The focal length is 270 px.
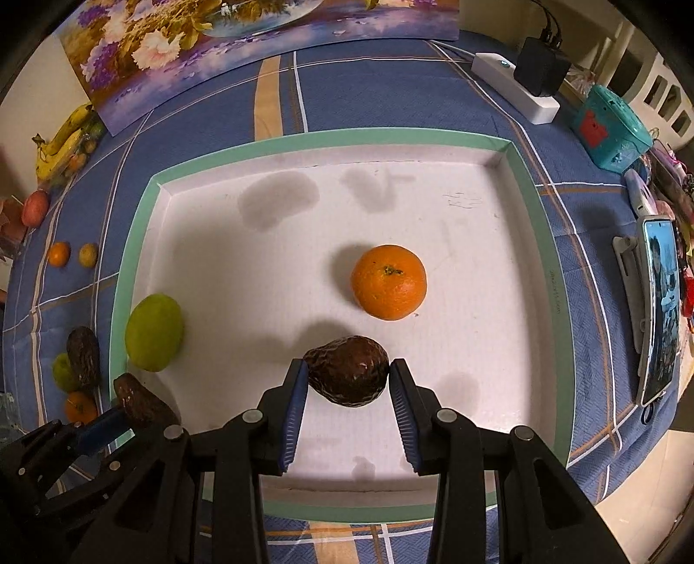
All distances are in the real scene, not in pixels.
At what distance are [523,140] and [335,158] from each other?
0.573ft

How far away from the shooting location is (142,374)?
151mm

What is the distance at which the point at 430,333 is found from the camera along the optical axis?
5.65 inches

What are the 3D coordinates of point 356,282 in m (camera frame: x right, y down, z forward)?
(0.005, -0.008, 0.130)

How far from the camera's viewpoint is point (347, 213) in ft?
0.545

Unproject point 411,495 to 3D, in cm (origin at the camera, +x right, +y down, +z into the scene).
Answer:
(3.8, 11.3, 11.8)

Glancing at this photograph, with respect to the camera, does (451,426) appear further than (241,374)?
No

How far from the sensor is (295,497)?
120 millimetres

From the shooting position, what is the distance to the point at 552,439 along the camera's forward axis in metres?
0.109

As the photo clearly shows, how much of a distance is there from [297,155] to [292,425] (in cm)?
17.0

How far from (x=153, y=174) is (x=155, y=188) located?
2.50 inches

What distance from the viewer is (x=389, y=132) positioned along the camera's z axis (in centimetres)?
15.1

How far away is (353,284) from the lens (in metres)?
0.132

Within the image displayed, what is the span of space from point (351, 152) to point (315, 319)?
0.386 feet

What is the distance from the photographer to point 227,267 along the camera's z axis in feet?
0.539

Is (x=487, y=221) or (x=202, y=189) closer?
(x=487, y=221)

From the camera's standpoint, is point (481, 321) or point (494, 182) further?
point (494, 182)

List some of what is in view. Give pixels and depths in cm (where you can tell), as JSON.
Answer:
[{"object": "power strip", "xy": [514, 87]}, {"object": "teal box", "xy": [610, 126]}, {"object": "orange", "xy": [388, 282], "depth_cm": 12.1}, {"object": "phone", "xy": [659, 313]}]
